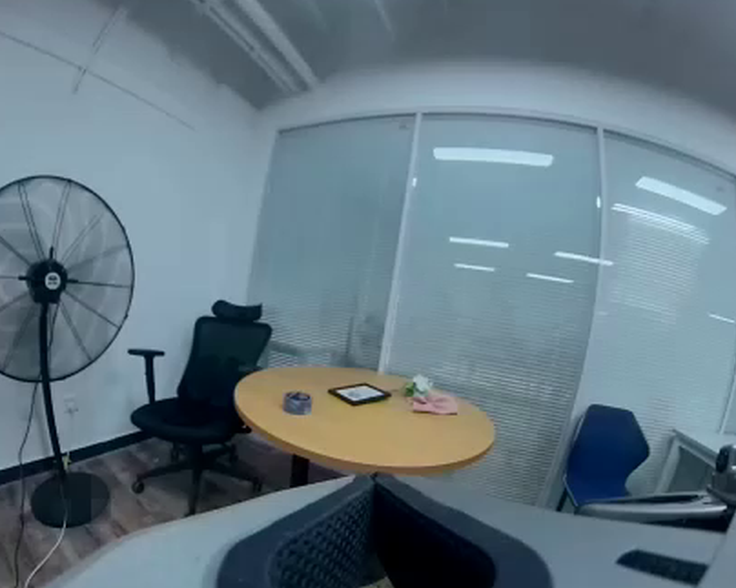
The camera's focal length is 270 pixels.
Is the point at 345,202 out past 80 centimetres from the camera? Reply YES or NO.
YES
